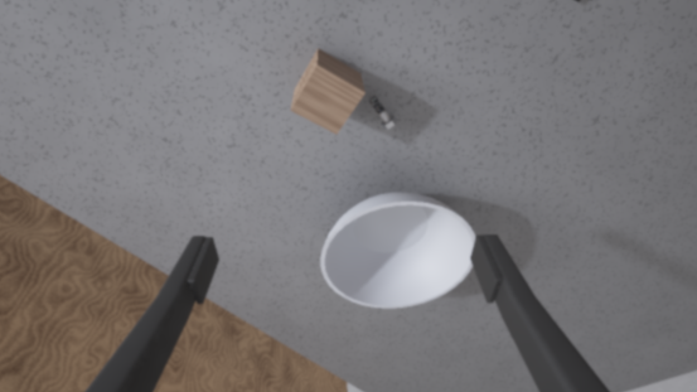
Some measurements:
**Is the closest approach of the TCP's axis to the cube within 2.2 cm? Write 1 for yes and 0 for no.**
1

**Is the bowl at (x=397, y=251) leftward or rightward of the gripper? Tell me briefly.**
That's right.

**What is the fingertip distance to the surface at (x=450, y=43)? Give it in centimetres. Tell me briefly.**
Approximately 16.5 cm.

**Whether the bolt is to the gripper's right. Write 1 for yes and 0 for no.**
1

**How much farther forward along the tool axis is the bolt than the fingertips? Give it in centimetres. Tell me briefly.**
Around 14.0 cm to go.

**What forward distance along the gripper's axis separates the fingertips from the bowl? Give it in centimetres. Tell me briefly.**
About 14.5 cm.

**Distance of the cube from the lens? Give it in centimetres. Tell me briefly.**
I'd estimate 20.5 cm.

